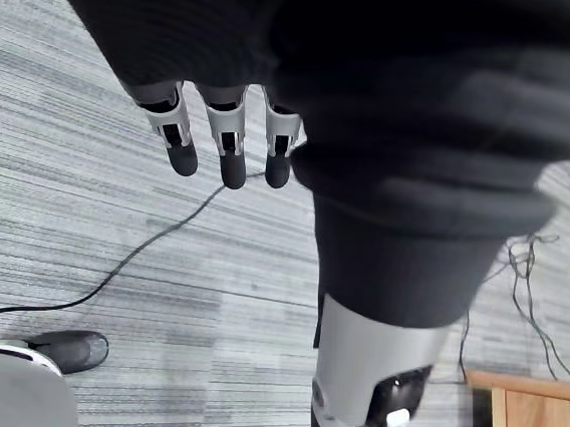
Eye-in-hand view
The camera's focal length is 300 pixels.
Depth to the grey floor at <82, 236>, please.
54.8 centimeters
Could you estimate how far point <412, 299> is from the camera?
6.1 centimeters
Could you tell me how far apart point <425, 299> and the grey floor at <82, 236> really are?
62.3 centimeters
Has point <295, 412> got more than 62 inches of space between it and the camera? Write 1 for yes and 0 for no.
0
